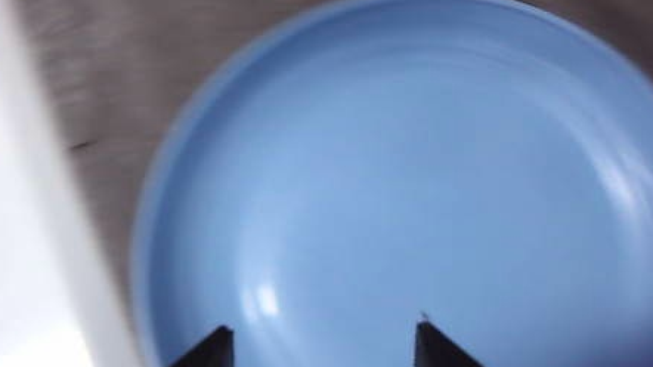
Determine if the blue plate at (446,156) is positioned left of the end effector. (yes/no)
no
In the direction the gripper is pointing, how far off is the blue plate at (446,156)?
Close to 13.8 cm.
